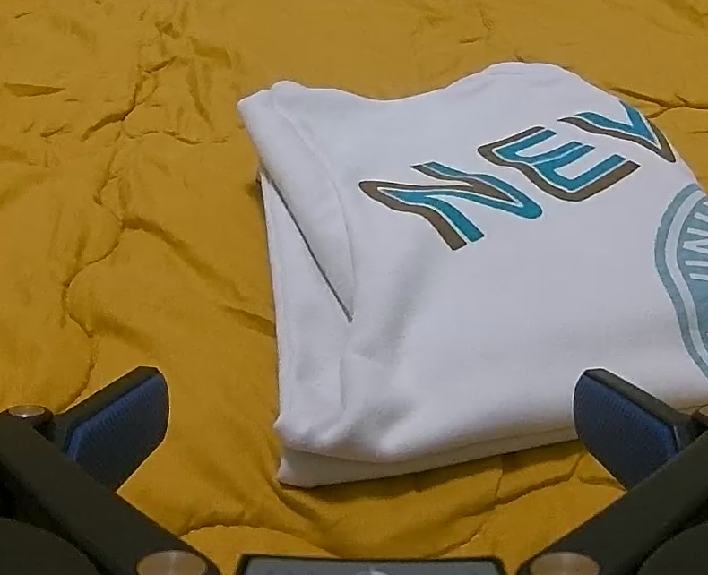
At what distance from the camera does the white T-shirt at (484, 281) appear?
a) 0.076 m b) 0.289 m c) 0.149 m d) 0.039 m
b)
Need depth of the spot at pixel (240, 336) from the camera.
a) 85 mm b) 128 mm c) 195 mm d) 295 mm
d)
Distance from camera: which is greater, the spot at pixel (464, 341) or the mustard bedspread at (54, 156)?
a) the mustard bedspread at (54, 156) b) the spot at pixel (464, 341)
a)
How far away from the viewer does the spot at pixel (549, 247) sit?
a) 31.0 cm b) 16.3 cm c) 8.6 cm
a)
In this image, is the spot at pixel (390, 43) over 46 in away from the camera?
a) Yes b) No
b)
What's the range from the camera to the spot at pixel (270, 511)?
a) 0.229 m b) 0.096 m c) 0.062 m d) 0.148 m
a)
